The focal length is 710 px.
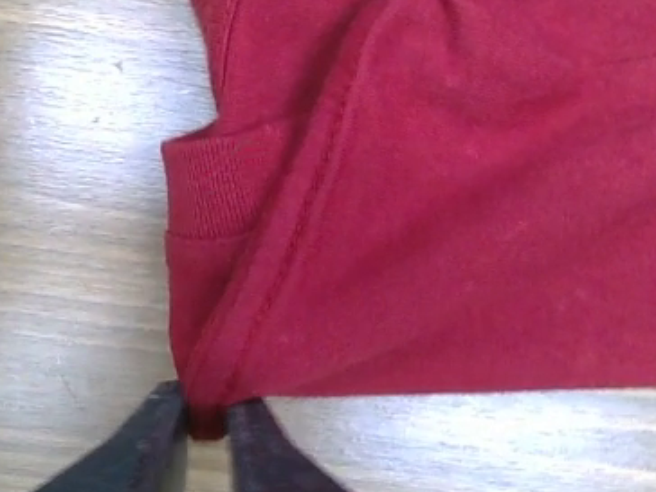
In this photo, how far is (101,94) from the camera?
15.5 centimetres

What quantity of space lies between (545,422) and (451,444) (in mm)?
24

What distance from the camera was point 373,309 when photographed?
16.1cm

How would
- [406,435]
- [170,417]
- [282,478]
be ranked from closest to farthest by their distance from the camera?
[282,478], [170,417], [406,435]

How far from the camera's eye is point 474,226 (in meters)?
0.164

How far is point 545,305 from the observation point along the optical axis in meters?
0.172

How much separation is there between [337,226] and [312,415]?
4.7 centimetres

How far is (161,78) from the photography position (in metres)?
0.157

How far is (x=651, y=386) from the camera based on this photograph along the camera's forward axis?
0.589ft

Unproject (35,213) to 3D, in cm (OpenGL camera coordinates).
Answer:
(-6.6, 0.8, -15.5)

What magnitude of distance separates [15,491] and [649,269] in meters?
0.160

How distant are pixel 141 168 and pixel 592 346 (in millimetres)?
114

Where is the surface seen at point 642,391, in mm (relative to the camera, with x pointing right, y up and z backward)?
(78, -37, -183)

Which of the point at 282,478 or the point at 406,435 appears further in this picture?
the point at 406,435

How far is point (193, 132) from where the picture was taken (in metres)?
0.159

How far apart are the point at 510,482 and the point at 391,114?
0.096 meters

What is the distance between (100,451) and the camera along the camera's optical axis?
98 mm

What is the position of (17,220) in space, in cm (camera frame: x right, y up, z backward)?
(-7.1, 0.6, -15.4)

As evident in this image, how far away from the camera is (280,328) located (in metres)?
0.158

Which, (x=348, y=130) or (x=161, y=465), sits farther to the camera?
(x=348, y=130)

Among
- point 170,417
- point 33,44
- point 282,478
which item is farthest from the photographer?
point 33,44

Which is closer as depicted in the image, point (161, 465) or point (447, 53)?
point (161, 465)

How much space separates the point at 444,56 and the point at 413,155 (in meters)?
0.022
